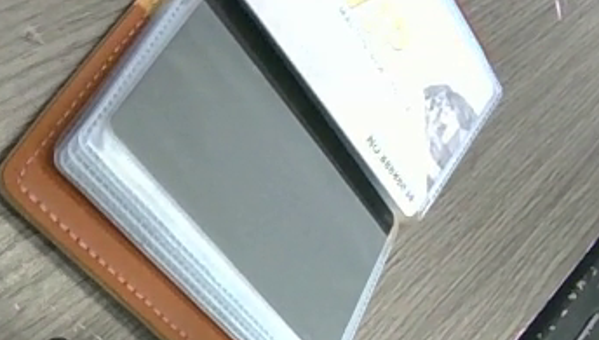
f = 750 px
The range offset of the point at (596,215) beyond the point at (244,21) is 158 mm.
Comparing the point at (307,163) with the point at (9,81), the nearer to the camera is the point at (9,81).
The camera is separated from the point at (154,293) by 164 mm.
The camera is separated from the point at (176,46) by 168 mm.
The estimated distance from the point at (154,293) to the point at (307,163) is 51 mm.
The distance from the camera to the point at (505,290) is 283 mm.
